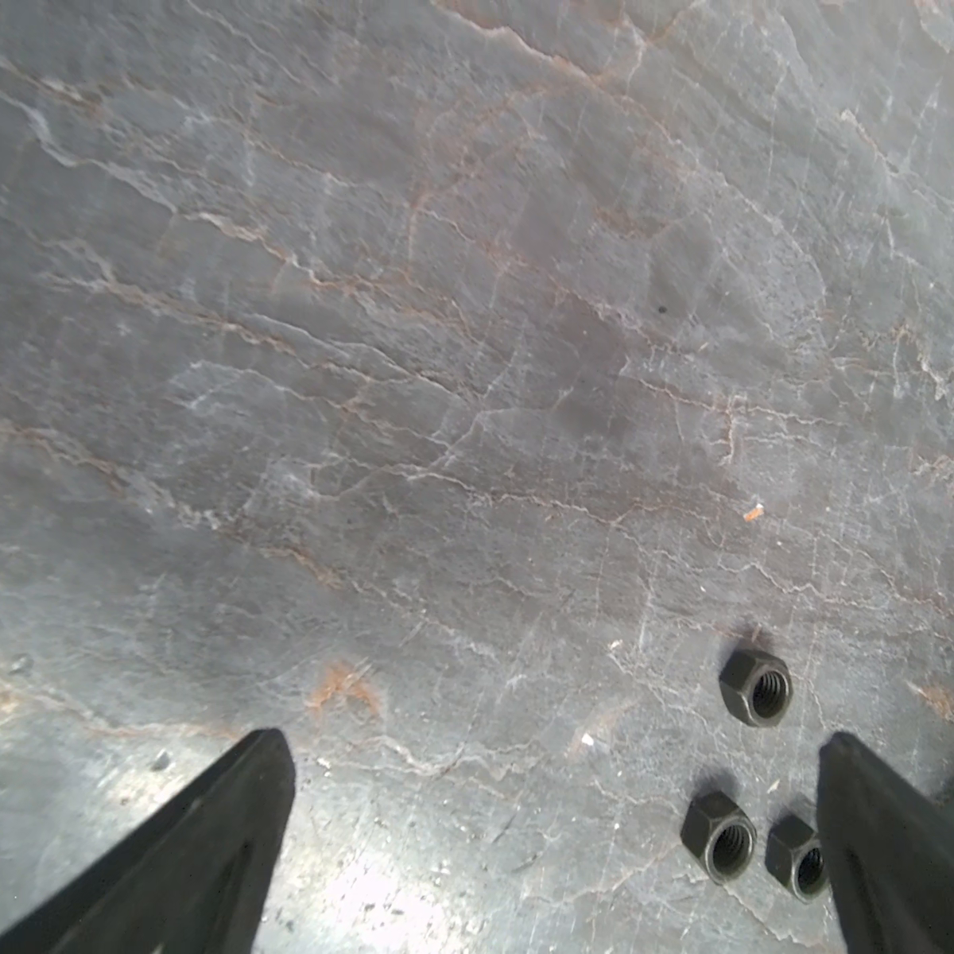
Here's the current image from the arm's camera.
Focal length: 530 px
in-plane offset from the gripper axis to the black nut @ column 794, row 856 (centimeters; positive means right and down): (8.5, 10.6)
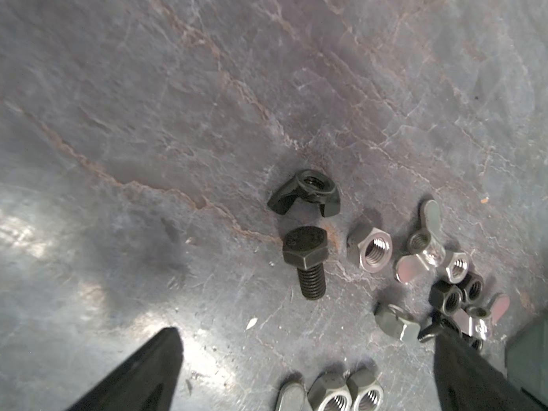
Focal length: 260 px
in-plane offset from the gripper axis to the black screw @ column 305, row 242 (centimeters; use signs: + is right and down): (0.1, -1.3)
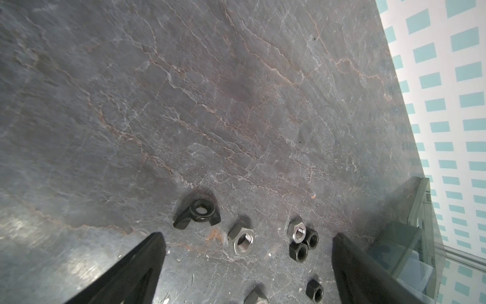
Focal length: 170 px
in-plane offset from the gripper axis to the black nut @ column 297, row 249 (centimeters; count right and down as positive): (6.2, 10.1)
